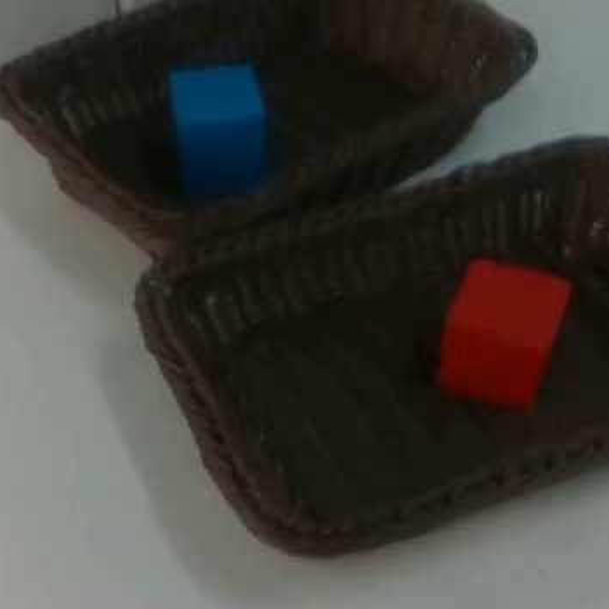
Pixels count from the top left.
Q1. Which side of the blue cube seen at [217, 101], left or right as the camera sees it, would you poke so that it slides farther from the red cube seen at [507, 311]?
(A) left (B) right
A1. B

Q2. Suppose the blue cube seen at [217, 101] is rotated so it points at the red cube seen at [507, 311]. Does it then point left or right in the camera's view?
(A) right (B) left
A2. A

